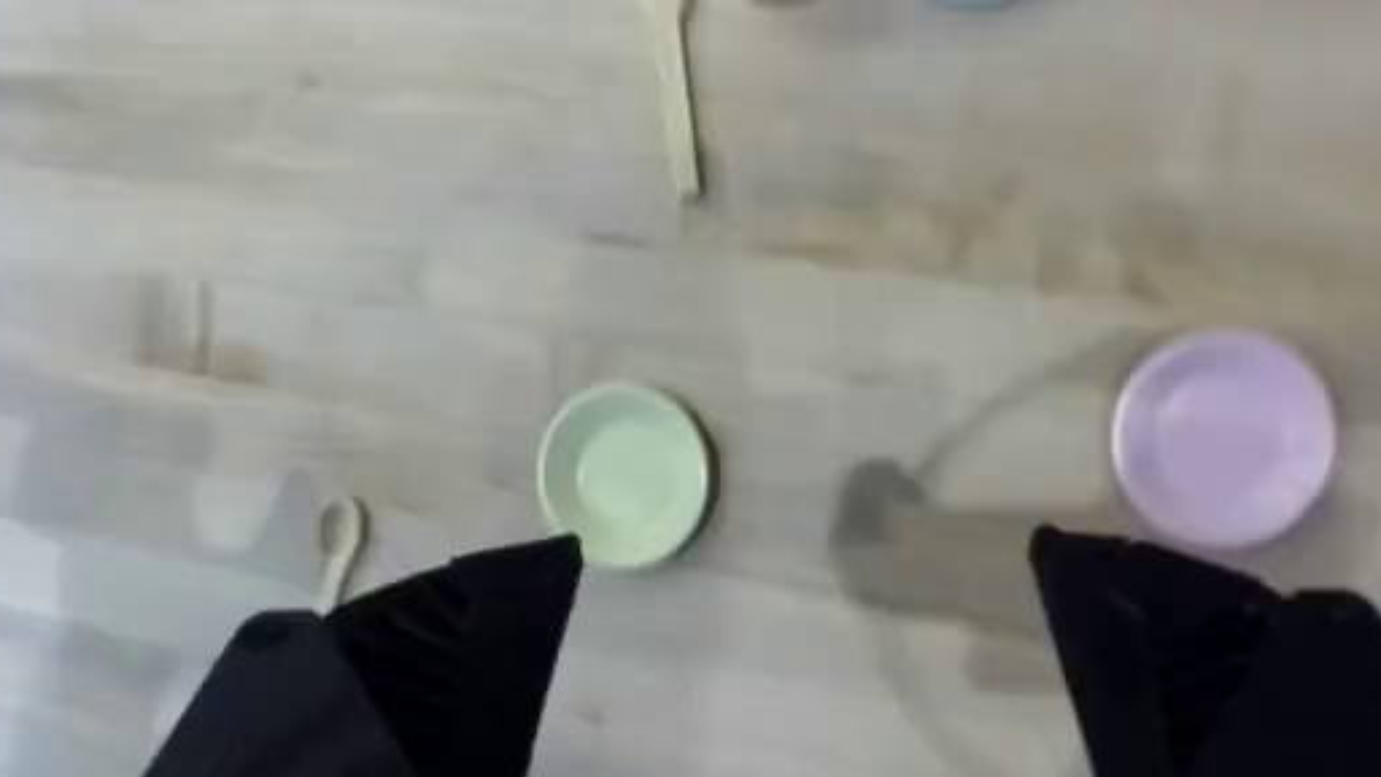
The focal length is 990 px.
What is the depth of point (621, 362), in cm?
43.7
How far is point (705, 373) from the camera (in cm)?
42.9
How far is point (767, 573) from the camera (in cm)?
42.7
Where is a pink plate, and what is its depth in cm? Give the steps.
Position in the image: (1225, 435)
Opposite edges: (1224, 330), (1224, 549)
Apparent span = 549 - 330 = 219 px
Physical span: about 8.3 cm
Distance from the camera = focal length * physical span / apparent span = 990 * 8.3 / 219 = 37.5 cm
